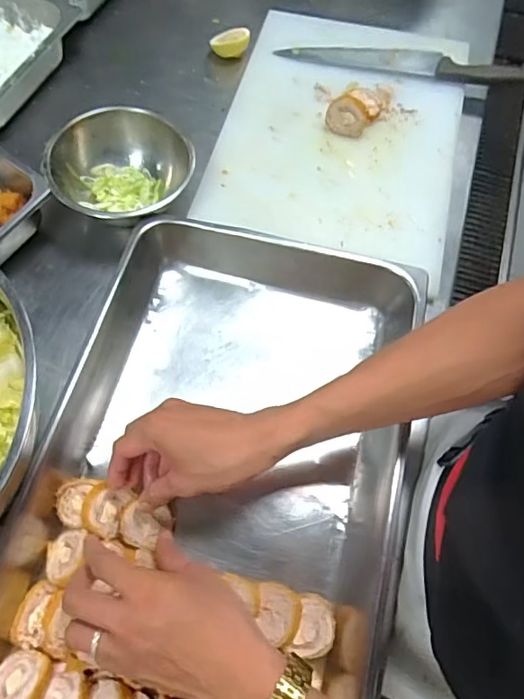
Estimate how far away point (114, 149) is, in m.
0.590
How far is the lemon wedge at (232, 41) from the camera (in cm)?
76.9
